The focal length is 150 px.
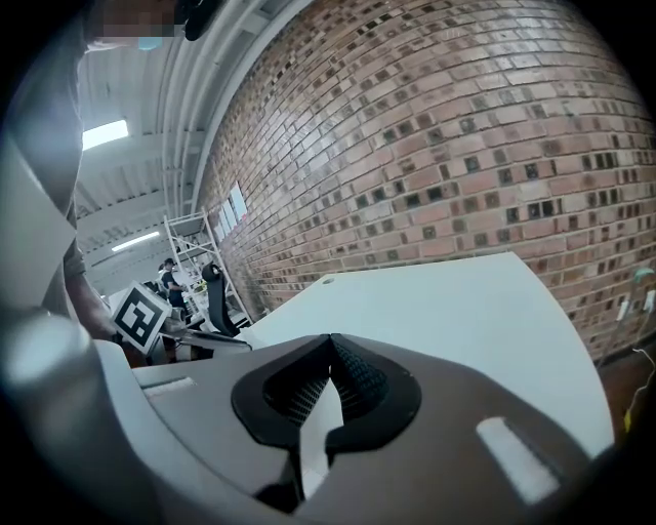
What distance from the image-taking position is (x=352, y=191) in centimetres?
59.6

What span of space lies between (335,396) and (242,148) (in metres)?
1.463

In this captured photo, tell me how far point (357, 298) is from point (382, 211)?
1.101ft

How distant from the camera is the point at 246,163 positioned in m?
0.964

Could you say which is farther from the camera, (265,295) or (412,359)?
(265,295)

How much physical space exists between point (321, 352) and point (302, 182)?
0.790 m

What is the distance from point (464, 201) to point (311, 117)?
72.2cm

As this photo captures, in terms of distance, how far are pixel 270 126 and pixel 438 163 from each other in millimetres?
914

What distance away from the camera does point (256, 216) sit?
3.581ft

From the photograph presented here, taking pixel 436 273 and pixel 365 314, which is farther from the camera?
pixel 436 273

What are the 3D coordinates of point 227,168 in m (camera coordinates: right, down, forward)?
(-0.965, -0.863, 1.181)

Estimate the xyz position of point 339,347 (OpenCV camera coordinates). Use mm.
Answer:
(7, 55, 91)

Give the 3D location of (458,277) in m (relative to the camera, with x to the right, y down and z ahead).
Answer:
(0.351, 0.047, 0.347)

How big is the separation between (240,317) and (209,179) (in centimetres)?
209.2

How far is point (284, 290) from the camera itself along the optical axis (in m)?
1.210

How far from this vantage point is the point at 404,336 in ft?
0.837

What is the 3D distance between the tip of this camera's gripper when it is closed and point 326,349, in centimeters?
1.4

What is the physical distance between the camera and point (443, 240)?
456mm

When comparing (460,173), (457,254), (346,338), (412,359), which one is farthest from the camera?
(457,254)

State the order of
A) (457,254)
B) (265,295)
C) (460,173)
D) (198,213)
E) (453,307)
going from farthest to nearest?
(198,213)
(265,295)
(457,254)
(460,173)
(453,307)

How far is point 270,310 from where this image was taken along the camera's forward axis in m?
1.560

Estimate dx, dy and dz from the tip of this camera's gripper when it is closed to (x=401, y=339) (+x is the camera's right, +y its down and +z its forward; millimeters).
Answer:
(140, 95, 146)

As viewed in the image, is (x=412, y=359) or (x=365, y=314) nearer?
(x=412, y=359)

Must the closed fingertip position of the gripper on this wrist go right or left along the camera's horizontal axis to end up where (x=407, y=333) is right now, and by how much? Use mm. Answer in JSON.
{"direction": "right", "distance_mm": 156}

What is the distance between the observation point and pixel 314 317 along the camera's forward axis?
17.68 inches

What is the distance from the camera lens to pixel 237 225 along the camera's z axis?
1.360 m

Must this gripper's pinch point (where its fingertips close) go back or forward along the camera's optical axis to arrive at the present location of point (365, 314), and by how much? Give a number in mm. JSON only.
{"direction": "forward", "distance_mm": 268}
